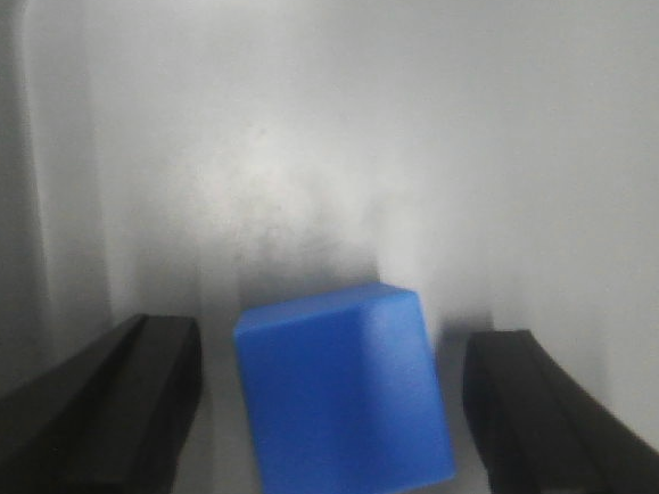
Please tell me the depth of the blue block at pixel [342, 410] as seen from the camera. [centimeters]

The estimated depth of the blue block at pixel [342, 410] from the camera is 10.7 cm.

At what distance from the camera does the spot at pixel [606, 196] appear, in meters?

The distance between the lens and the spot at pixel [606, 196] is 0.142 m.

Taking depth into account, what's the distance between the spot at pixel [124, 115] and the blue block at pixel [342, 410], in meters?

As the crow flies, the spot at pixel [124, 115] to the blue block at pixel [342, 410] is 0.086 m.

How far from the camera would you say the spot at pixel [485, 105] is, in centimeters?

The estimated depth of the spot at pixel [485, 105] from the camera is 14.1 cm.

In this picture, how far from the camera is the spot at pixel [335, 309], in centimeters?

Looking through the camera, the spot at pixel [335, 309] is about 10.9 cm away.

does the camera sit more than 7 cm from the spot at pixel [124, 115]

yes

